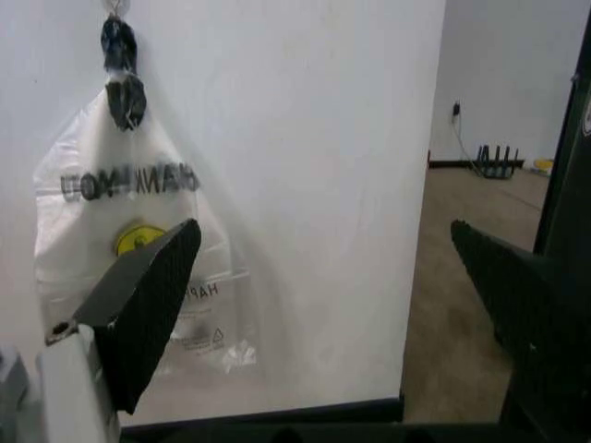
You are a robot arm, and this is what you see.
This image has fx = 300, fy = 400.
Operator: Checking: how far is the spot at pixel (401, 280) from my camera right now, in centimetres? Round it.
Robot: 61 centimeters from the camera.
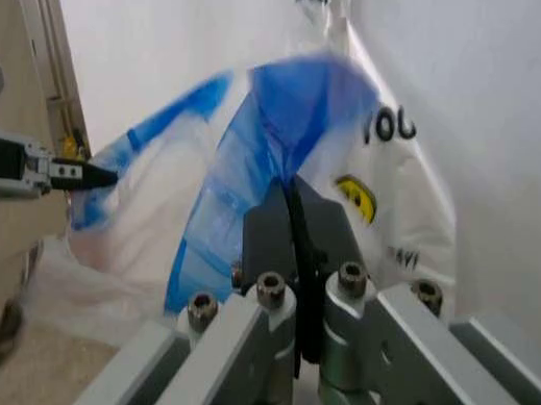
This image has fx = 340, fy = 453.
Operator: Checking: how far is the spot at pixel (40, 127) from my camera right now, in centimetres? Round it.
Robot: 194 centimeters from the camera.
